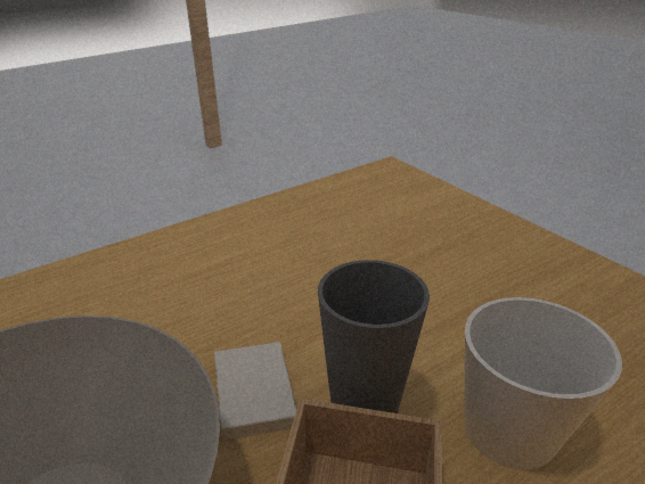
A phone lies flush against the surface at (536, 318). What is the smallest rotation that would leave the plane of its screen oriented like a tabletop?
81 degrees
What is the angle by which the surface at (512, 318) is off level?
81 degrees
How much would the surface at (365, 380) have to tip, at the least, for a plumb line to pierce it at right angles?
85 degrees
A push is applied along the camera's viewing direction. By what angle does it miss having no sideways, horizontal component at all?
58 degrees
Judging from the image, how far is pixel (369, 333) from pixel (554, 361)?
15 cm
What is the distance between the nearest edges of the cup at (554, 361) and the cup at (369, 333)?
3 cm
